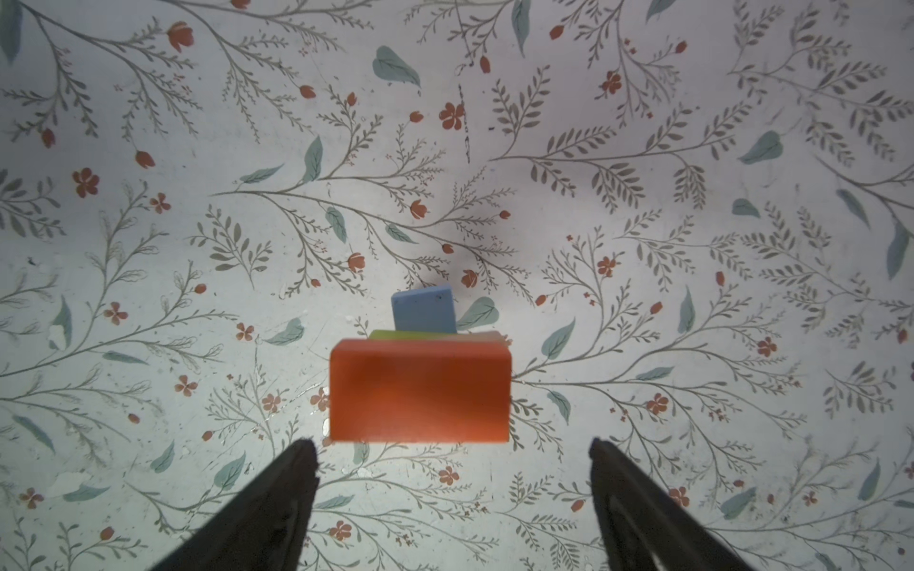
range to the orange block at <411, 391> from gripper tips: 2.2 centimeters
